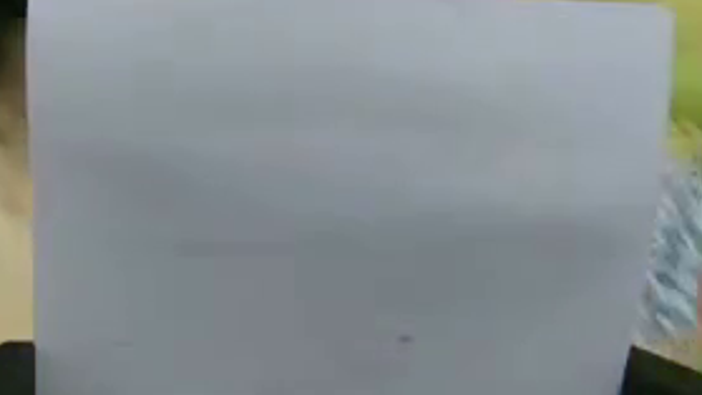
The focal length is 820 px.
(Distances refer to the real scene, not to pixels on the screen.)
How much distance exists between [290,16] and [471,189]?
0.093 ft

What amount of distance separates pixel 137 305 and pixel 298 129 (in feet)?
0.095

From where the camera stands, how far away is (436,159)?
0.095m

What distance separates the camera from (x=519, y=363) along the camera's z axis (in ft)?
0.326

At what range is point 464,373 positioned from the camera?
99 millimetres

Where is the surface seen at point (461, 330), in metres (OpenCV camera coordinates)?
(0.013, 0.016, 0.099)

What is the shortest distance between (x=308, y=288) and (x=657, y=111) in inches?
1.73

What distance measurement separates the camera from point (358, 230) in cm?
9.6

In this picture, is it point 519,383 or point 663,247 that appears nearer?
point 519,383

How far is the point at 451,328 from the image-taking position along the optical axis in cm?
9.8

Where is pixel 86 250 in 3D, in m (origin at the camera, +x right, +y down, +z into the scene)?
(-0.032, 0.006, 0.096)

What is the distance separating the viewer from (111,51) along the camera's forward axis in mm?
92

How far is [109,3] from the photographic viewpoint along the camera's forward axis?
0.300ft

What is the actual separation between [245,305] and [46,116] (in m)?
0.032

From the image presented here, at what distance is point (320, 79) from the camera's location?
0.307 ft

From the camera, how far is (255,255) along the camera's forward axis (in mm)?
96

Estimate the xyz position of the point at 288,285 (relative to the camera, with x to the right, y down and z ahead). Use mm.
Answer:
(-8, 11, 97)

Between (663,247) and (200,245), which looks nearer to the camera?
(200,245)

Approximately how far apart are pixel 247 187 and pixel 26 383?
3.7cm

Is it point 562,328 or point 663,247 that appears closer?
point 562,328
